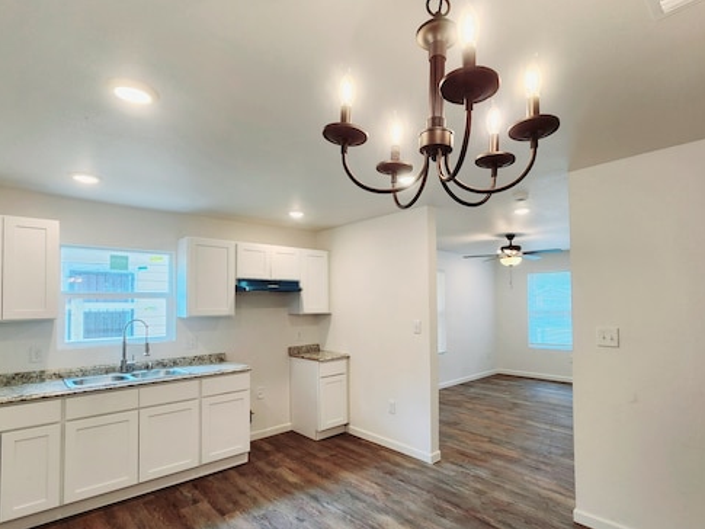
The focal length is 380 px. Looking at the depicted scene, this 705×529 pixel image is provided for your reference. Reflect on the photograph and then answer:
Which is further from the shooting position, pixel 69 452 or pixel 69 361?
pixel 69 361

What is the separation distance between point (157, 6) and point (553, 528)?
342 cm

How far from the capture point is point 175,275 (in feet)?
13.4

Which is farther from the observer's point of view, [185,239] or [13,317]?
[185,239]

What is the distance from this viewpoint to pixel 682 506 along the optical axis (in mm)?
1963

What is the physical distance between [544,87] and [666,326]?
5.37 feet

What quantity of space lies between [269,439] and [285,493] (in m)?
1.38

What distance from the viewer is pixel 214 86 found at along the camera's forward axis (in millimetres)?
1799

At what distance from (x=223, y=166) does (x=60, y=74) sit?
3.45ft

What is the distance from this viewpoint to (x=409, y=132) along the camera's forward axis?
2154 millimetres

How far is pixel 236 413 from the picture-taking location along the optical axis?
363cm

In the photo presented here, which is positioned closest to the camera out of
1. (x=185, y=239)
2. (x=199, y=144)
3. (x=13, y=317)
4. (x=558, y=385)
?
(x=199, y=144)

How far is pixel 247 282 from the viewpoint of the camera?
4.10 meters

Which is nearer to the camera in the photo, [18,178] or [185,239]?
[18,178]

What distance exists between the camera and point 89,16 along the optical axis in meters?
1.43

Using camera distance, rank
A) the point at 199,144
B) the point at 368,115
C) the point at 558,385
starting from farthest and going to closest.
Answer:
the point at 558,385, the point at 199,144, the point at 368,115

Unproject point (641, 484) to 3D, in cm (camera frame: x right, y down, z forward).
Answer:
(182, 139, 212)

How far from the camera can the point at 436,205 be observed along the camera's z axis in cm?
371

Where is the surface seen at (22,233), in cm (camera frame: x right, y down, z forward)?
(-241, -21, 309)

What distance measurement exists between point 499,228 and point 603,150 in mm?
2559

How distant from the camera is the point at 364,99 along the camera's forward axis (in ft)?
6.00

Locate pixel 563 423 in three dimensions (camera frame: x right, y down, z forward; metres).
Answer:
(2.66, 2.01, 4.40)

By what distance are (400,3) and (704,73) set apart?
52.0 inches
